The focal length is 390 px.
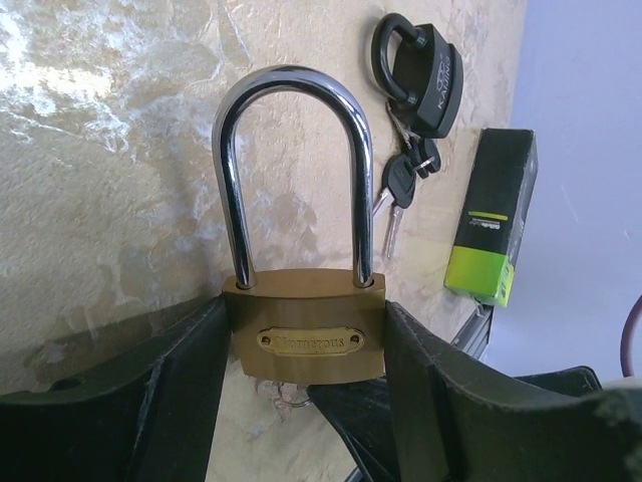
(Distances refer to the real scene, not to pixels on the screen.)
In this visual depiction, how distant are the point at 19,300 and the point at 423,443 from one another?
101mm

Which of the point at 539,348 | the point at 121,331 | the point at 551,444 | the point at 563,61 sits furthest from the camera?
the point at 539,348

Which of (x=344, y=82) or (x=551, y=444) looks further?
(x=344, y=82)

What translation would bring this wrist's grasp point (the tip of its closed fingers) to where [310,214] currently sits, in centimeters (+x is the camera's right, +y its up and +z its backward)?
(0.0, 3.9, -4.2)

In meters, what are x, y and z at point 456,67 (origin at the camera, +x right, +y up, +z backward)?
(0.082, 0.112, -0.246)

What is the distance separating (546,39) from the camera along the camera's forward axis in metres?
0.554

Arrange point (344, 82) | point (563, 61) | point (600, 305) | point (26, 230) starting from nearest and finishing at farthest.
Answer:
point (26, 230) < point (344, 82) < point (563, 61) < point (600, 305)

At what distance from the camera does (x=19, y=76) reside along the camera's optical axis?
8.7 centimetres

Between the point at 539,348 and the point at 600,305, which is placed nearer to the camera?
the point at 600,305

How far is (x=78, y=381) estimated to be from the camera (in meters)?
0.074

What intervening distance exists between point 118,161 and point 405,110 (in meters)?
0.169

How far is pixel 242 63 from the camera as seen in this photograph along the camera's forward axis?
139mm

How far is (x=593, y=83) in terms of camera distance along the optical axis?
53.7cm

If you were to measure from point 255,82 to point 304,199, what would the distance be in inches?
3.44

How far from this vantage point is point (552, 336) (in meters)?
0.641

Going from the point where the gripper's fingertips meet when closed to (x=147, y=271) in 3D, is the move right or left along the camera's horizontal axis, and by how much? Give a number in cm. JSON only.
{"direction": "left", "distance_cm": 4.8}

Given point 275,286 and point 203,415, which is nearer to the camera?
point 203,415

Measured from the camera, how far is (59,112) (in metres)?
0.095

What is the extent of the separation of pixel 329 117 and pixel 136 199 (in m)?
0.105

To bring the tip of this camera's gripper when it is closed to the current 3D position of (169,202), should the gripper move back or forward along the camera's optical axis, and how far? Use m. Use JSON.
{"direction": "back", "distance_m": 0.024}

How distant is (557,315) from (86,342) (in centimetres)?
68.7

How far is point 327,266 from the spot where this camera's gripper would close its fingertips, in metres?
0.066

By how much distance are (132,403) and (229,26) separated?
120mm

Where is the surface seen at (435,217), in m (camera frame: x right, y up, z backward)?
(0.098, 0.024, -0.353)

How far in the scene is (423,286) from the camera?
14.20 inches

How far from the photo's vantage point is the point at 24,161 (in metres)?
0.091

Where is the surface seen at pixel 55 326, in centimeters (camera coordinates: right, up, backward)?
(-7.2, -2.2, -10.3)
